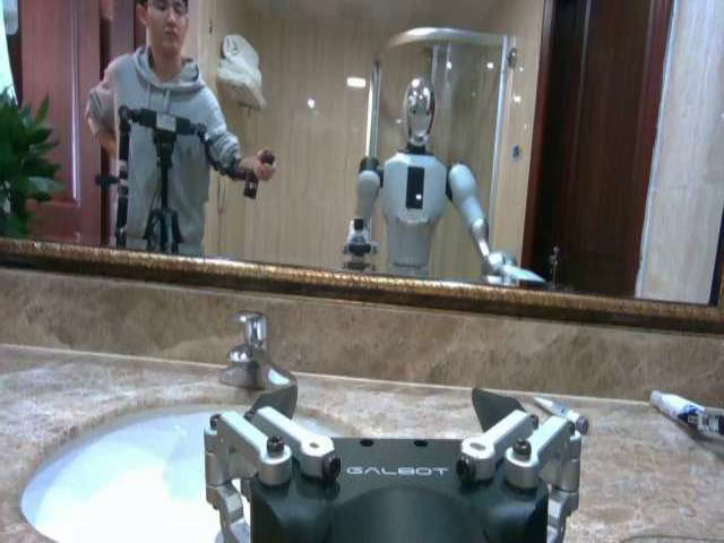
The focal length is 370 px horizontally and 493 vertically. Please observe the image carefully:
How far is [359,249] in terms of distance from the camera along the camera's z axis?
2.277 ft

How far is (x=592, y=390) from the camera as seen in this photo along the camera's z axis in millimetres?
369

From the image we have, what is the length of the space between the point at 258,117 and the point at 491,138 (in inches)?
74.81

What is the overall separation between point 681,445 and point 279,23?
3442 millimetres

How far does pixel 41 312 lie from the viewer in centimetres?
35.4

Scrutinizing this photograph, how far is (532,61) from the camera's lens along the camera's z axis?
6.972 feet

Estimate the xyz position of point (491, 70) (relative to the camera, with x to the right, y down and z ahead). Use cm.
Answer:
(84.9, -104.8, 250.9)

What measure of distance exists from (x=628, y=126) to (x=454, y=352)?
62.85 inches

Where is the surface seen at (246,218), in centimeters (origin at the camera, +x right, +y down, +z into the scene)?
(-103.3, -36.7, 316.1)

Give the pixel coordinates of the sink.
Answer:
(103, 475)

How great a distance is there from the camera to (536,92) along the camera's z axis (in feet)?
6.739

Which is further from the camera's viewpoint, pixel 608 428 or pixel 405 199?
pixel 405 199

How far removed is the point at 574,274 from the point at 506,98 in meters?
1.070

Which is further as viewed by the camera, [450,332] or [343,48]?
[343,48]

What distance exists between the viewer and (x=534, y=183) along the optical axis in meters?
1.973

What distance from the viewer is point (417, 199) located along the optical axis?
75.0 centimetres

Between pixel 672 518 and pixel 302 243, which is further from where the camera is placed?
pixel 302 243

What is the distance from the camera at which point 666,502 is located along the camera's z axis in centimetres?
24.2
